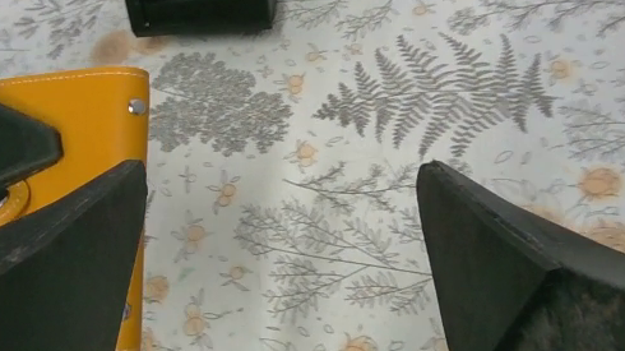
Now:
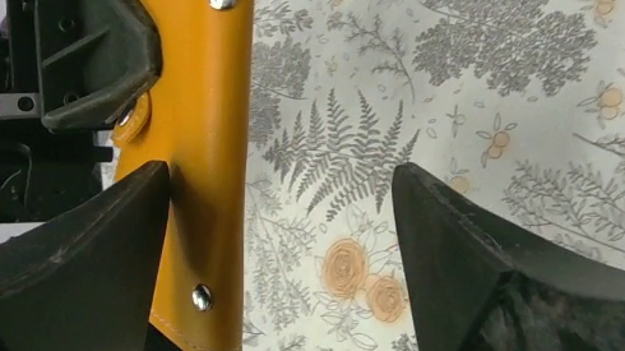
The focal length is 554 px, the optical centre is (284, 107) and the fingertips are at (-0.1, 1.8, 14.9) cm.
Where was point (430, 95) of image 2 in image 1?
[162, 160]
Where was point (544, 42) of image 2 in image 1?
[254, 114]
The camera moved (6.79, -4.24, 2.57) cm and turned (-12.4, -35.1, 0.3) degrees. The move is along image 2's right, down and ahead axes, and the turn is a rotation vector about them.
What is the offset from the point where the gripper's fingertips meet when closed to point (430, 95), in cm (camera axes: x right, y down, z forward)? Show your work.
In image 1: (162, 160)
Lens distortion: small
Without the rotation = (162, 160) rotated by (12.4, 35.1, -0.3) degrees = (517, 35)
Disparity in x = 517 − 430 = 87 px
Pixels from centre = 517 − 284 = 233 px
Depth = (focal length × move right − pixels from centre × move ahead) / disparity = (554 × 6.79 − 233 × 2.57) / 87 = (3761.66 − 598.81) / 87 = 3162.85 / 87 = 36.4 cm
Right of the camera = (x − centre x) × depth / focal length = (430 − 284) × 36.4 / 554 = 9.6 cm
Down from the camera = (y − centre y) × depth / focal length = (95 − 107) × 36.4 / 554 = -0.8 cm
Offset = (right, down, depth) − fingertips = (9.6, -0.8, 36.4) − (-0.1, 1.8, 14.9) = (9.7, -2.6, 21.5) cm
Is that point where the fingertips would close? no
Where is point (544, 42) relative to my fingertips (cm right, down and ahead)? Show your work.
In image 1: (254, 114)
Lens distortion: small
Without the rotation = (254, 114) rotated by (12.4, 35.1, -0.3) degrees = (635, -22)
Disparity in x = 635 − 544 = 91 px
Pixels from centre = 635 − 284 = 351 px
Depth = (focal length × move right − pixels from centre × move ahead) / disparity = (554 × 6.79 − 351 × 2.57) / 91 = (3761.66 − 902.07) / 91 = 2859.59 / 91 = 31.4 cm
Right of the camera = (x − centre x) × depth / focal length = (544 − 284) × 31.4 / 554 = 14.7 cm
Down from the camera = (y − centre y) × depth / focal length = (42 − 107) × 31.4 / 554 = -3.7 cm
Offset = (right, down, depth) − fingertips = (14.7, -3.7, 31.4) − (-0.1, 1.8, 14.9) = (14.8, -5.5, 16.5) cm
Is that point where the fingertips would close? no
